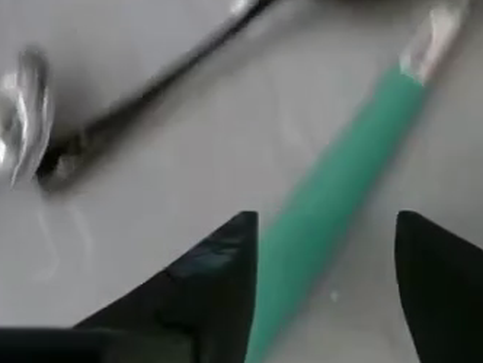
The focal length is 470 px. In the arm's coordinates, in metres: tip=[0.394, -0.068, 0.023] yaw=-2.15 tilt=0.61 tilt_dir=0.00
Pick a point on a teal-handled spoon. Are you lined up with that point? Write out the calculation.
Teal-handled spoon: at (329, 204)
Spot straight below the gripper: (352, 234)
Offset right in the picture ≈ -0.005 m
Offset up in the picture ≈ 0.008 m
Picture right, in the arm's axes = (cos(yaw), sin(yaw)) = (cos(-2.15), sin(-2.15)) = (-0.547, -0.837)
Picture up, in the arm's axes = (-sin(yaw), cos(yaw)) = (0.837, -0.547)
Move = offset right · picture right + offset up · picture up = -0.005 · (-0.547, -0.837) + 0.008 · (0.837, -0.547) = (0.009, 0.000) m
Target = tip + move = (0.394, -0.068) + (0.009, 0.000) = (0.403, -0.068) m
Distance to move = √(0.009² + 0.000²) = 0.009 m
Lined up (within 0.02 m)? 0.009 < 0.02, so yes
